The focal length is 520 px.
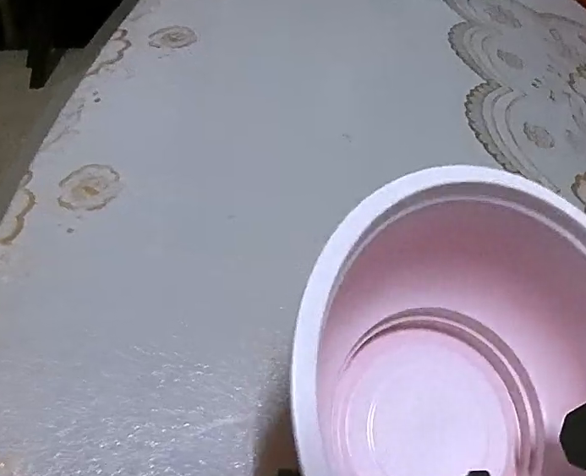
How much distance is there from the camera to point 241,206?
199mm

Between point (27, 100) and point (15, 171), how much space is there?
61.98 inches

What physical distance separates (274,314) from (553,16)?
421mm

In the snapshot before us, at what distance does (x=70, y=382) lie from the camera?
14.6cm

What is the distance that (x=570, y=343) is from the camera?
13.6 centimetres

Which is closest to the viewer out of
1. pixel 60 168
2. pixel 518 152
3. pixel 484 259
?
pixel 484 259

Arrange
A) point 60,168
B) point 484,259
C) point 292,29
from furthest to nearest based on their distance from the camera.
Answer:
1. point 292,29
2. point 60,168
3. point 484,259

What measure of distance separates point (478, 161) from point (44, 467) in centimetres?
22.2

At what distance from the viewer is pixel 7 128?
141.6 centimetres

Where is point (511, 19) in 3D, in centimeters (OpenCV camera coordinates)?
(16.9, -19.1, 38.1)

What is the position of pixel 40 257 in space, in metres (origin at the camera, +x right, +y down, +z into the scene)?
(-0.092, 0.003, 0.174)

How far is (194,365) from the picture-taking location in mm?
156

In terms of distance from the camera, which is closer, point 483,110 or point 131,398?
point 131,398

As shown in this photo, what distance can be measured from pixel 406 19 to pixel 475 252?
250 mm

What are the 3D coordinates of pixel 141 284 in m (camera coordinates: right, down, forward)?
(-0.052, 0.014, 0.172)

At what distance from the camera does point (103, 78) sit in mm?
246

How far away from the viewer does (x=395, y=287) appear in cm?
14.1

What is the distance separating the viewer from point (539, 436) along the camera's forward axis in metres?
0.135

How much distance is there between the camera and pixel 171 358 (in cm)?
15.6

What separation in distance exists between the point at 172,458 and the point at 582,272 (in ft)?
0.420

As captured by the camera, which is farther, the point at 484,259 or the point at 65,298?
the point at 65,298

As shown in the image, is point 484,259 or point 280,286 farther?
point 280,286

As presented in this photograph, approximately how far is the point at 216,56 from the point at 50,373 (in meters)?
0.185
